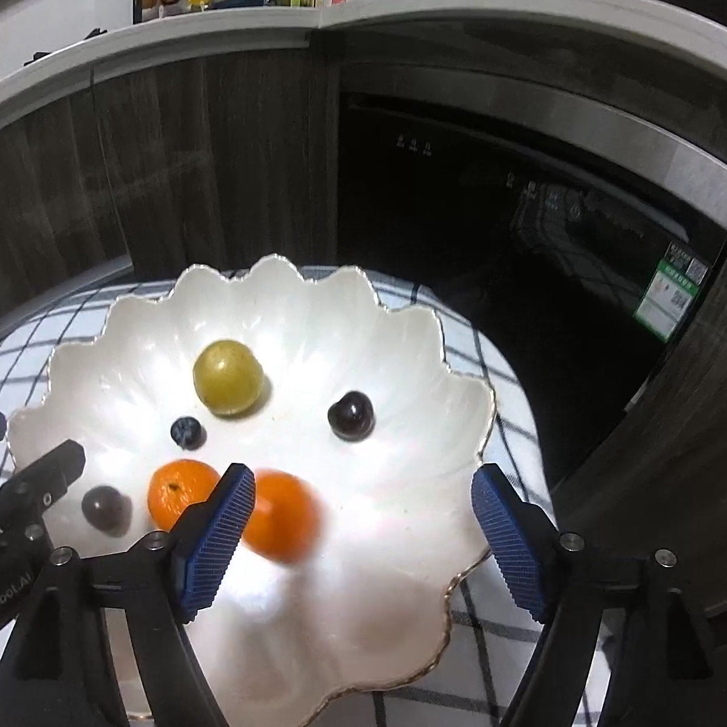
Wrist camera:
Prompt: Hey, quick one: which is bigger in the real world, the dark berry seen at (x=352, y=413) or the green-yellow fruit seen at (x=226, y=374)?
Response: The green-yellow fruit

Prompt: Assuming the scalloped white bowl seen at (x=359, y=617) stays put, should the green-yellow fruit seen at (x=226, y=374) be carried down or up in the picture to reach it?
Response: Down

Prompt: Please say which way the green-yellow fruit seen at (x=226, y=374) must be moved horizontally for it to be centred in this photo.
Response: Right

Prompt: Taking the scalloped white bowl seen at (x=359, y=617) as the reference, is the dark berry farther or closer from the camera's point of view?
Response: Farther

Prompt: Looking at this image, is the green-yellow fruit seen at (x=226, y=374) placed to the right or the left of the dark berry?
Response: Left

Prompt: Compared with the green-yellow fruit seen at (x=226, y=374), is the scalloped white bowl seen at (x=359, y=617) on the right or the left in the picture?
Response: Right

